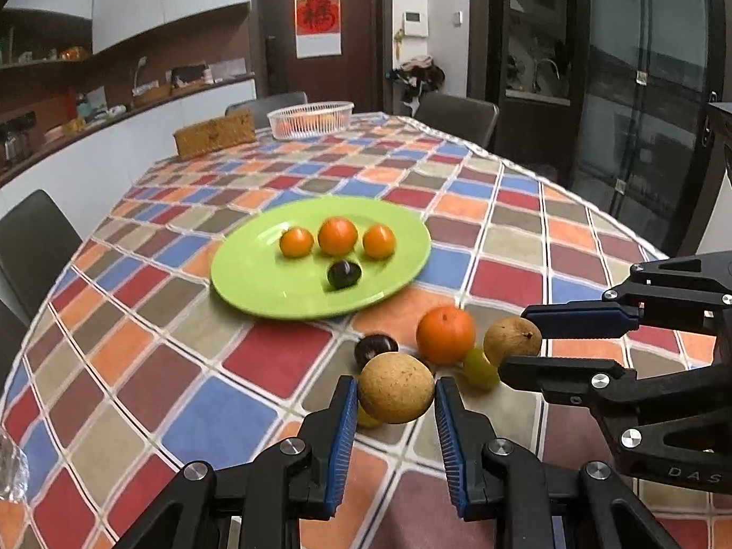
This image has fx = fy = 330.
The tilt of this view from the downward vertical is 54°.
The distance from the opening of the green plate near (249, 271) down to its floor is 1.6 cm.
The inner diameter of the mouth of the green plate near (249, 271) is 19.4 cm.
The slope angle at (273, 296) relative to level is 19°.
